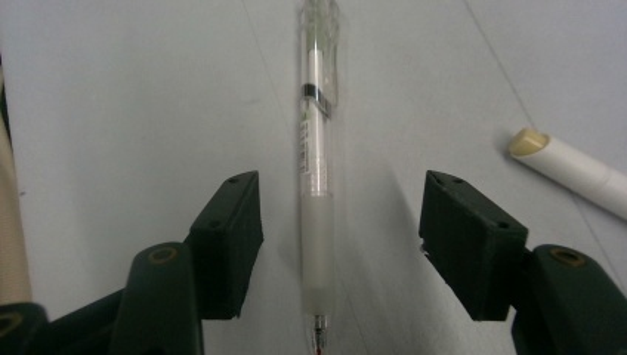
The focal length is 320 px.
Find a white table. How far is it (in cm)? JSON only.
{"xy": [133, 96], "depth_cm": 13.3}
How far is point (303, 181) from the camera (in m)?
0.121
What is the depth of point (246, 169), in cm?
12.5
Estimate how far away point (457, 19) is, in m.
0.137
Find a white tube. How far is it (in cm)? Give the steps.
Location: (570, 170)
Edges: (565, 186), (583, 152)
Size in the image = sqrt((583 - 565)^2 + (186 - 152)^2) = 38 px
Real size ≈ 1.3 cm
Distance = focal length * real size / size in the image = 320 * 1.3 / 38 = 10.9 cm
